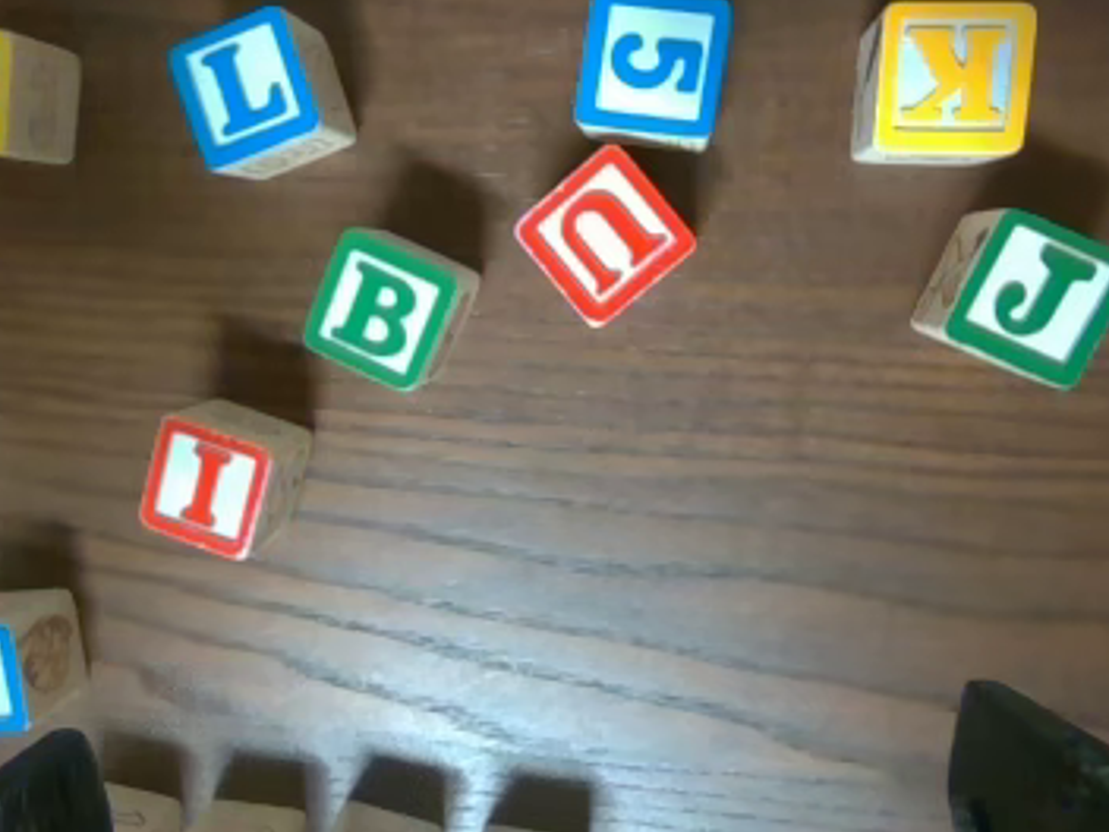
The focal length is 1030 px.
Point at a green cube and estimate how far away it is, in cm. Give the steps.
Location: (398, 291)
Edges: (359, 374), (417, 248)
Apparent size = sqrt((417 - 359)^2 + (374 - 248)^2) = 139 px
Real size ≈ 3.2 cm
Distance from the camera = focal length * real size / apparent size = 1030 * 3.2 / 139 = 23.7 cm
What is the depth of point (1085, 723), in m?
0.255
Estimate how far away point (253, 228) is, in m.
0.271
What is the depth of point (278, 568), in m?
0.285
